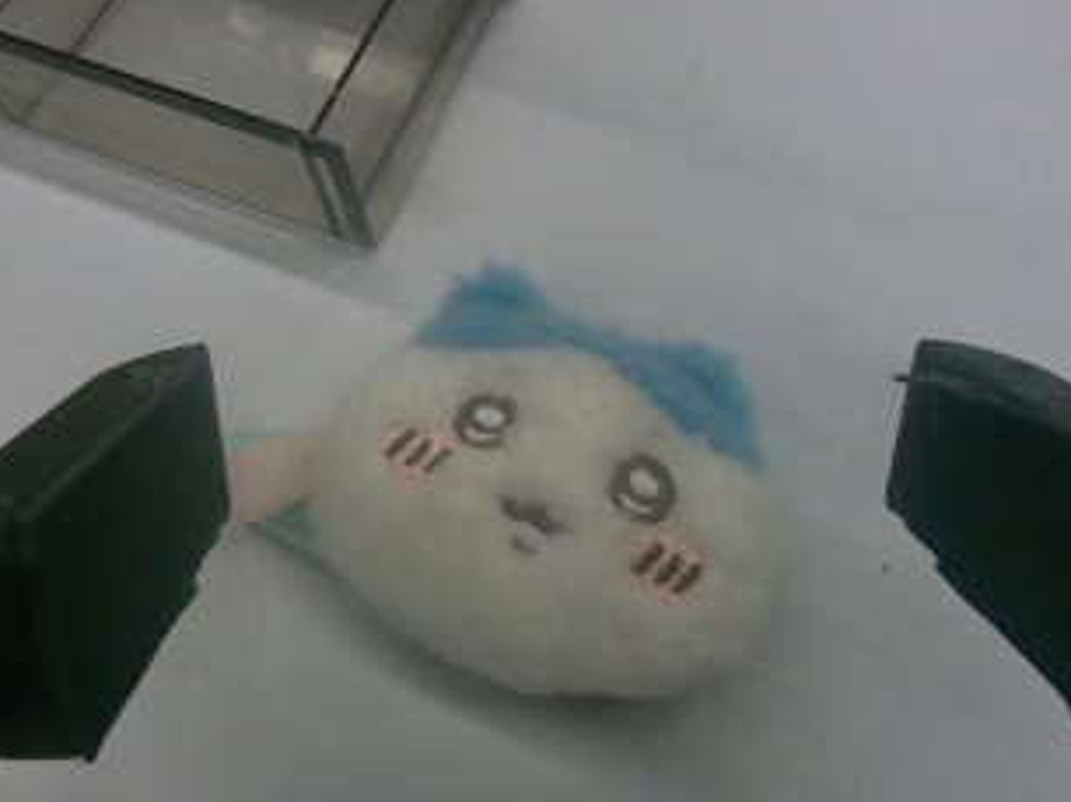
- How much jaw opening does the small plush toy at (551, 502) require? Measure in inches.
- 2.4 in.
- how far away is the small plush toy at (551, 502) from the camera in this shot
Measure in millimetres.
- 88 mm.
